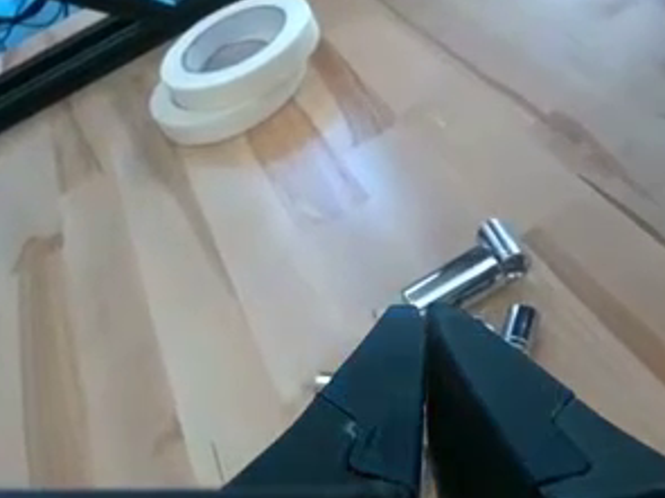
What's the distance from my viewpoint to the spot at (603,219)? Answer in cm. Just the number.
33.0
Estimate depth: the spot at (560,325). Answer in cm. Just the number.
30.2
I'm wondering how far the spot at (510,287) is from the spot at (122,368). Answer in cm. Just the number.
20.1
